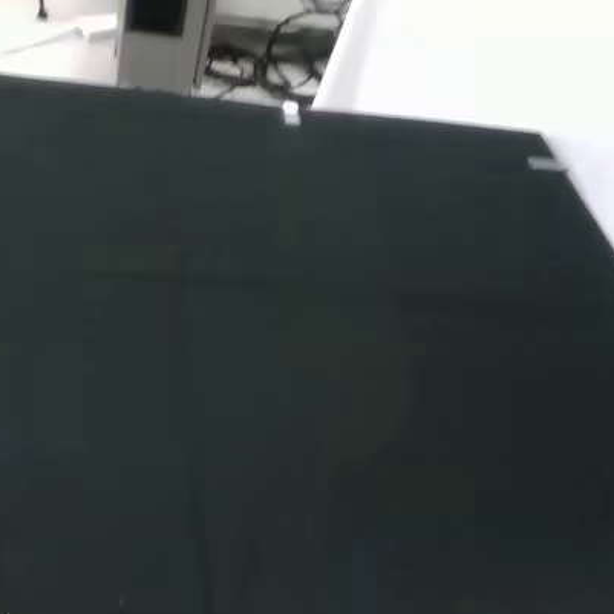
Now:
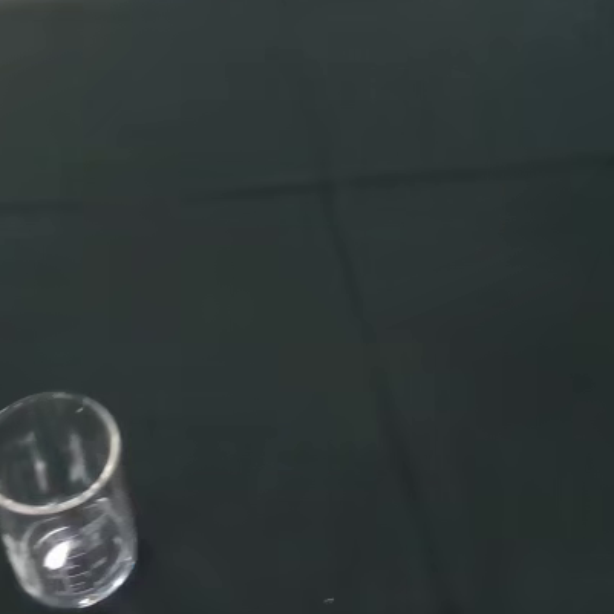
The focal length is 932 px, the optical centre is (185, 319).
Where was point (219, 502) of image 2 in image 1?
[49, 519]
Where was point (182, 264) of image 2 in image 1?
[49, 325]
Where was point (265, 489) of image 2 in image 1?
[87, 512]
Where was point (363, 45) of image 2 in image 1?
[225, 170]
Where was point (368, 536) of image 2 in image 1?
[160, 557]
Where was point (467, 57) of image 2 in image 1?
[305, 195]
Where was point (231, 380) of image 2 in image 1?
[74, 424]
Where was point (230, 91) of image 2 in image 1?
[111, 188]
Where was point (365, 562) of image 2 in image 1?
[154, 576]
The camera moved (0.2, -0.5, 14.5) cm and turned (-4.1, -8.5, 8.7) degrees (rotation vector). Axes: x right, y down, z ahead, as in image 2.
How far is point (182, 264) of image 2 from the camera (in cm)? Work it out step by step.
In image 1: (49, 325)
Lens distortion: small
With the camera's turn undone = (49, 325) rotated by (4.1, 8.5, -8.7) degrees = (185, 269)
Disparity in y = 269 - 264 = 5 px, too small to triangulate
Estimated depth ≈ 65.3 cm
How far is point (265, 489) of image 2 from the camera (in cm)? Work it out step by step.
In image 1: (87, 512)
Lens distortion: small
With the camera's turn undone = (87, 512) rotated by (4.1, 8.5, -8.7) degrees = (250, 445)
Disparity in y = 445 - 489 = -44 px
Pixels from centre = 445 - 319 = 126 px
Depth = (focal length · move down - pixels from centre · move ahead) / disparity = (932 · (-0.5) - 126 · 14.5) / (-44) = (-466 - 1827) / (-44) = -2293 / (-44) = 52.1 cm
